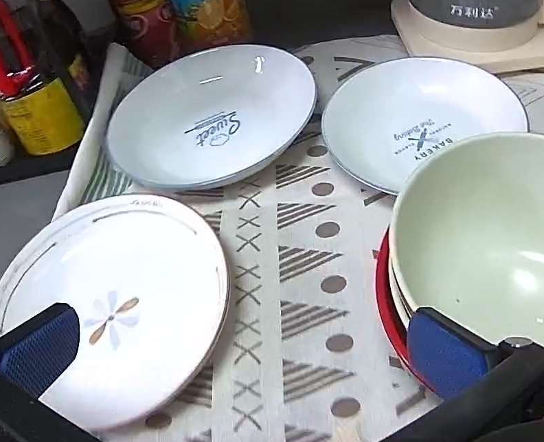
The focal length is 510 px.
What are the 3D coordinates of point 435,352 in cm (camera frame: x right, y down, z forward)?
(3.8, 3.1, 11.2)

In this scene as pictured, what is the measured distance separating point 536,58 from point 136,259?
1.321ft

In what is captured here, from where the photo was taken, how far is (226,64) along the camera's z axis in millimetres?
482

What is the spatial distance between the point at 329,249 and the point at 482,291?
0.361 ft

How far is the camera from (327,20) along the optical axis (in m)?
0.549

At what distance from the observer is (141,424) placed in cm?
29.1

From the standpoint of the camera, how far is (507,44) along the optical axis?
0.427 metres

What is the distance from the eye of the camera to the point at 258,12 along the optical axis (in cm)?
56.9

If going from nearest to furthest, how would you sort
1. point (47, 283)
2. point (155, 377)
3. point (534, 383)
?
point (534, 383), point (155, 377), point (47, 283)

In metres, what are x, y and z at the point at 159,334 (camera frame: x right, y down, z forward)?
(-0.073, 0.075, 0.324)

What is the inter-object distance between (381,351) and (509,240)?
0.343 feet

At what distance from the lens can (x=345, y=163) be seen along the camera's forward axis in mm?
381

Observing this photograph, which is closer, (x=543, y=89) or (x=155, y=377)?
(x=155, y=377)

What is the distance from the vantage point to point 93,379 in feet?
1.013

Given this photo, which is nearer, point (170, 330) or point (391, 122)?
point (170, 330)

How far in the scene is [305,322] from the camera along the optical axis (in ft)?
1.056

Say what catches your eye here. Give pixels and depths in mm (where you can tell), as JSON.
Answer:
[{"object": "red-rimmed bowl", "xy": [385, 304]}, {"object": "green bowl", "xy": [529, 242], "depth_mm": 287}, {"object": "patterned cloth", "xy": [282, 256], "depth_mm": 353}]

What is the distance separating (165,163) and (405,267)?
0.238 meters
